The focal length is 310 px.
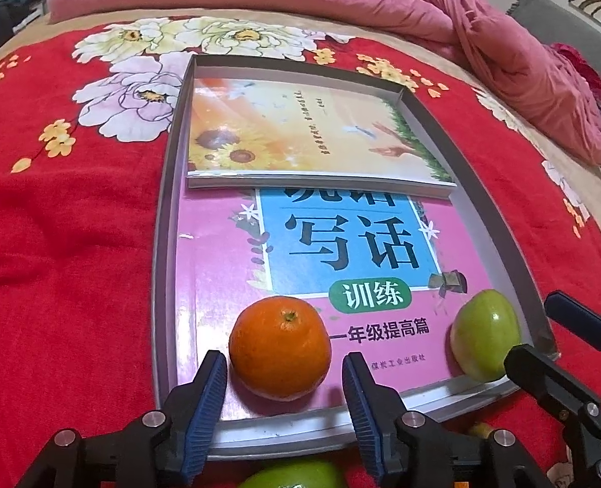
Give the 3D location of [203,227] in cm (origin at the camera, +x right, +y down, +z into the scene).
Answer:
(-5.3, -1.0, 16.8)

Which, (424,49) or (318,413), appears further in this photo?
(424,49)

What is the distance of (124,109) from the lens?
0.207 metres

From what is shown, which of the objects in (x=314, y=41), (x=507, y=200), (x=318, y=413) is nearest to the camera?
(x=318, y=413)

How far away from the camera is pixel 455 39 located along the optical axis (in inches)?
23.28

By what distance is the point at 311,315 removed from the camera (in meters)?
0.113

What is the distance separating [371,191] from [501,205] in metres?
0.153

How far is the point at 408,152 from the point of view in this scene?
0.250 metres

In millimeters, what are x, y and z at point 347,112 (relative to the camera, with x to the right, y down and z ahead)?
(43, -121, 266)

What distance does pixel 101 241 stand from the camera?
148 mm

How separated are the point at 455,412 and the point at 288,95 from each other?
26.6 centimetres

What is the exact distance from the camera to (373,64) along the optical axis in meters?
0.365

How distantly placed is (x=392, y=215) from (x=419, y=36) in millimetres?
659

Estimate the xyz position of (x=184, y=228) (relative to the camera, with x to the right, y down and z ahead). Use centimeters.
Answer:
(-6.4, -1.0, 16.5)

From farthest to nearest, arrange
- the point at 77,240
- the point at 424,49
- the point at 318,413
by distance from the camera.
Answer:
the point at 424,49 > the point at 77,240 > the point at 318,413

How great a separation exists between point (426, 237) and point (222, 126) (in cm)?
16.4

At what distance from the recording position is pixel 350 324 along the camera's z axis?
155 mm

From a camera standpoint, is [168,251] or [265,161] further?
[265,161]

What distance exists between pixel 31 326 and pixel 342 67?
38.6 cm

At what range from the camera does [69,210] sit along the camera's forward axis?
0.490 feet

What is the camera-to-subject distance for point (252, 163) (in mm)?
189

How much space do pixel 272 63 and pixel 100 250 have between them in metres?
0.229

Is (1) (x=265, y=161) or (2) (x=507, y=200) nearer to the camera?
(1) (x=265, y=161)
